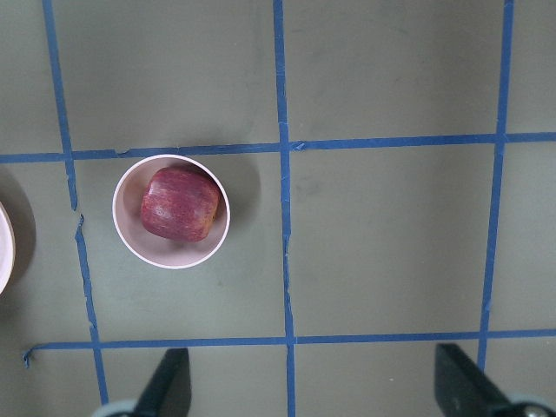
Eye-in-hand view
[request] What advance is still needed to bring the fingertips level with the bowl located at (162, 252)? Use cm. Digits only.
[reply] 26.9
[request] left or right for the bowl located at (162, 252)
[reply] left
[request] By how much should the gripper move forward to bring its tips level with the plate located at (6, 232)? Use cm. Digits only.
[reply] 28.3
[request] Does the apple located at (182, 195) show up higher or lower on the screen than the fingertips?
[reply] higher
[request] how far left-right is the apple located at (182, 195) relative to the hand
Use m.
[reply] left by 0.110
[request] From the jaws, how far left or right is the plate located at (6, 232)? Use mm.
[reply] left by 318
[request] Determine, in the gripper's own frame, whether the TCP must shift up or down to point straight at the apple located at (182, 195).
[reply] up
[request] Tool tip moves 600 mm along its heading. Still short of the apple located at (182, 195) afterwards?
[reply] no
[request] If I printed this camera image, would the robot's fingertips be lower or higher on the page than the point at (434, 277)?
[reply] lower
